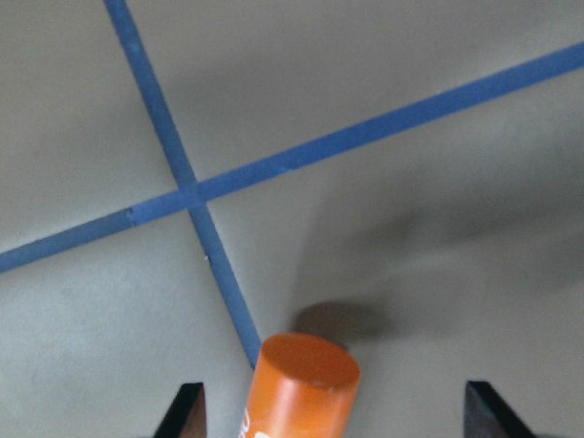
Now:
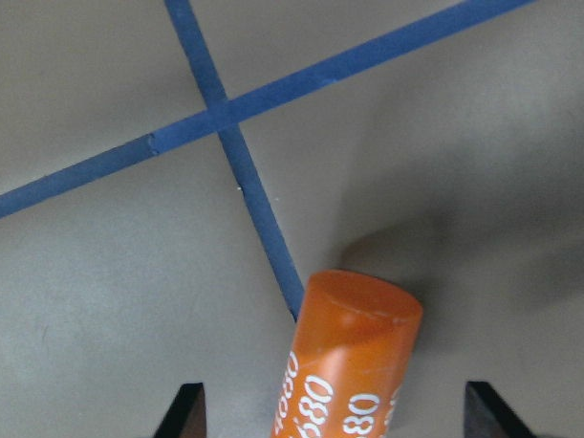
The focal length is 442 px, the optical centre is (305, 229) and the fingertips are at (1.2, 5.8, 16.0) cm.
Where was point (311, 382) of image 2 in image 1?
out of view
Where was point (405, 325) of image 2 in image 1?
[342, 393]
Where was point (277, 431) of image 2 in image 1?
out of view
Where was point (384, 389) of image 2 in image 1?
out of view
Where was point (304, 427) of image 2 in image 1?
out of view
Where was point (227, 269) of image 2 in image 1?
[196, 327]
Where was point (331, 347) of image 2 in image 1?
[276, 411]
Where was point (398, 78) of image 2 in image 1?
[344, 170]
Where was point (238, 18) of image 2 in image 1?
[206, 114]
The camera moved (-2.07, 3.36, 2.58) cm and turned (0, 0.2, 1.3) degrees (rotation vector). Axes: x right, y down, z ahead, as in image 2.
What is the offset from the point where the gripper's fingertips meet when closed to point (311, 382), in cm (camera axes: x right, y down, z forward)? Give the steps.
In image 1: out of view, so can't triangulate
Estimated depth ≈ 16.6 cm
Right of the camera = (x - centre x) · depth / focal length = (311 - 305) · 16.6 / 442 = 0.2 cm
Down from the camera = (y - centre y) · depth / focal length = (382 - 229) · 16.6 / 442 = 5.7 cm
Offset = (right, down, depth) - fingertips = (0.2, 5.7, 16.6) - (1.2, 5.8, 16.0) = (-1.0, -0.1, 0.6) cm
If I closed now, would that point be between the fingertips? maybe
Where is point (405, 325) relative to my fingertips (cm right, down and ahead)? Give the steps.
In image 1: (342, 393)
Lens distortion: small
Without the rotation = (342, 393) rotated by (0, -0.2, -1.3) degrees = (344, 392)
Shift in y = 392 - 325 = 67 px
Pixels from centre = 392 - 229 = 163 px
Depth = (focal length · move down - pixels from centre · move ahead) / shift = (442 · 3.36 - 163 · 2.58) / 67 = (1485.12 - 420.54) / 67 = 1064.58 / 67 = 15.9 cm
Right of the camera = (x - centre x) · depth / focal length = (405 - 305) · 15.9 / 442 = 3.6 cm
Down from the camera = (y - centre y) · depth / focal length = (325 - 229) · 15.9 / 442 = 3.5 cm
Offset = (right, down, depth) - fingertips = (3.6, 3.5, 15.9) - (1.2, 5.8, 16.0) = (2.4, -2.3, -0.1) cm
If I closed now, would that point be between the fingertips? no
